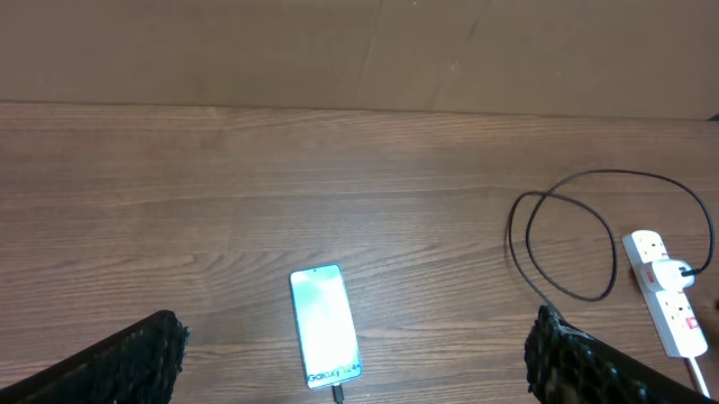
Vertical direction from the gripper axis to the phone located at column 324, row 334 in wrist view: down
the phone located at column 324, row 334 forward separation from the gripper tips along the approach axis (mm): 301
the phone located at column 324, row 334 lateral displacement relative to the gripper (mm): left: 51
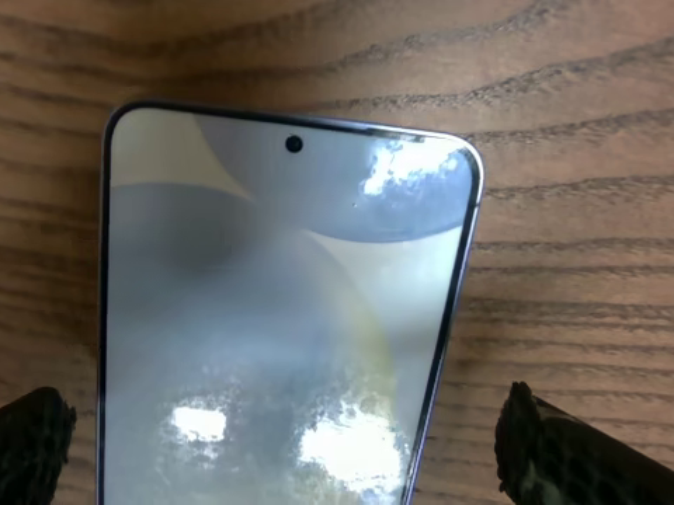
Vertical direction from the gripper axis to the phone located at column 282, row 293 in wrist view: up
the phone located at column 282, row 293 forward separation from the gripper tips along the approach axis (mm): 23
the phone located at column 282, row 293 lateral displacement relative to the gripper (mm): left: 1
